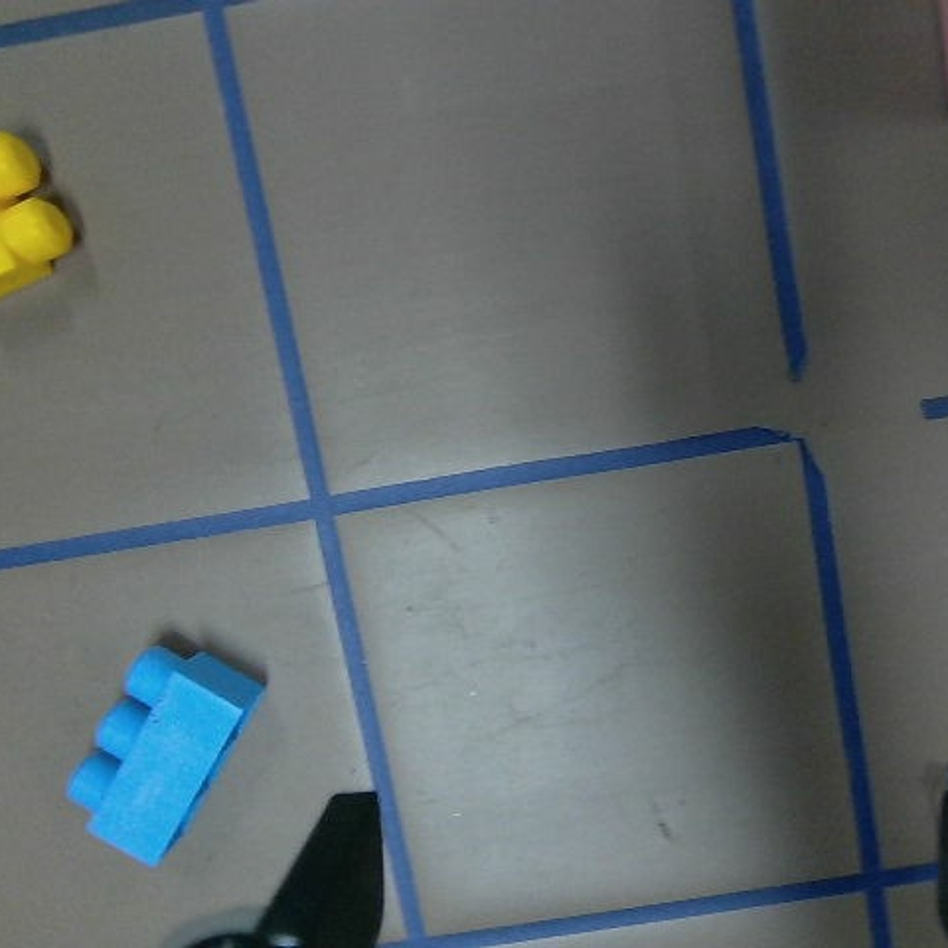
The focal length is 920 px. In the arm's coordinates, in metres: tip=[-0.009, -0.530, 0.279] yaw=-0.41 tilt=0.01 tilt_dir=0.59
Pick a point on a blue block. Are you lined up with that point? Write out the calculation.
Blue block: pixel (166, 739)
Spot straight below the gripper: (621, 533)
Error right in the picture ≈ -0.218 m
Error up in the picture ≈ -0.089 m
Picture right, in the arm's axes = (cos(yaw), sin(yaw)) = (cos(-0.41), sin(-0.41)) = (0.917, -0.399)
Picture up, in the arm's axes = (-sin(yaw), cos(yaw)) = (0.399, 0.917)
Move = error right × picture right + error up × picture up = -0.218 × (0.917, -0.399) + (-0.089) × (0.399, 0.917) = (-0.235, 0.005) m
New position = tip + move = (-0.009, -0.530) + (-0.235, 0.005) = (-0.244, -0.525) m
Length of the move = √((-0.235)² + 0.005²) = 0.235 m
Lined up (within 0.02 m)? 0.235 ≥ 0.02, so no
